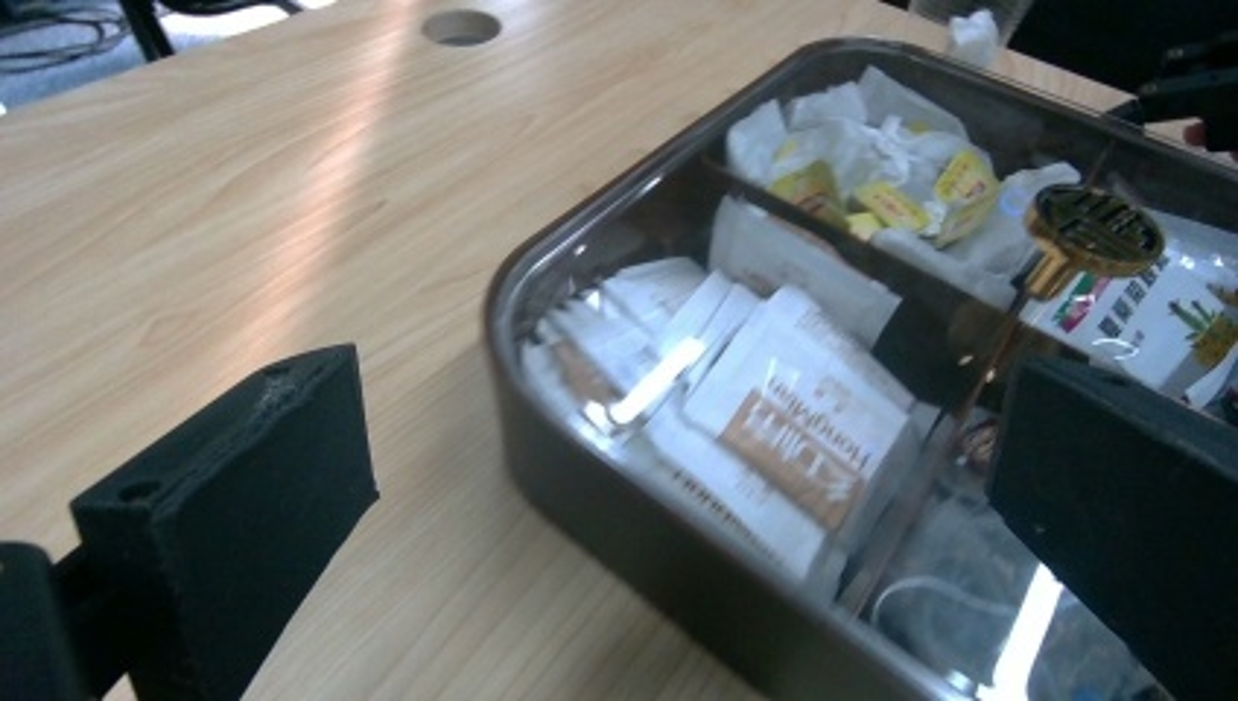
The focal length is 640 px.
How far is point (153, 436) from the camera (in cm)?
21.1
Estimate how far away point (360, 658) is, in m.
0.174
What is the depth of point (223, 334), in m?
0.240
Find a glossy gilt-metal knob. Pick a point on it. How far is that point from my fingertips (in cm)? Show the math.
Where the fingertips would meet: at (673, 393), depth ≈ 11.4 cm
Glossy gilt-metal knob: at (1099, 238), depth ≈ 16.2 cm
Forward = object depth - fingertip depth = 16.2 - 11.4 = 4.8 cm
Right of the fingertips ≈ 11.4 cm
Down from the fingertips ≈ -3.7 cm
Total distance = √(forward² + right² + down²) = √(4.8² + 11.4² + (-3.7)²) = 12.9 cm
